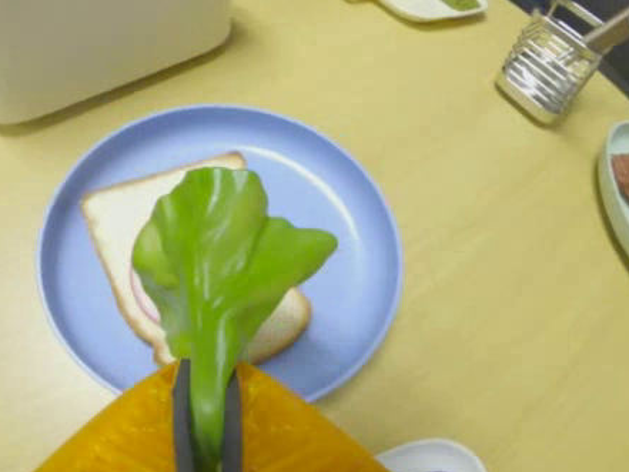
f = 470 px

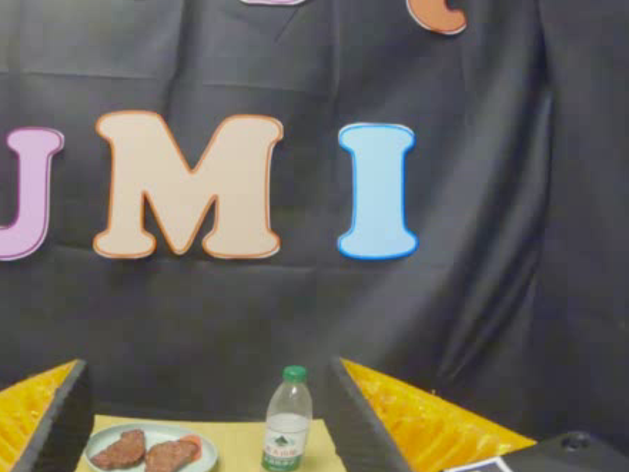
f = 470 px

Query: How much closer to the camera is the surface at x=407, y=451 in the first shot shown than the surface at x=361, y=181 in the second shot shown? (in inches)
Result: 25.0 inches.
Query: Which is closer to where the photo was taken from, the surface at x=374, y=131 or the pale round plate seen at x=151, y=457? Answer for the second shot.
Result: The pale round plate seen at x=151, y=457.
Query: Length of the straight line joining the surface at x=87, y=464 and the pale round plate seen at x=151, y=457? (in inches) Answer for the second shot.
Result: 3.9 inches.
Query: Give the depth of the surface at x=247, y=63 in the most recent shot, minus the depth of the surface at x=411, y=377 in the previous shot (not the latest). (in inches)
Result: 21.6 inches.
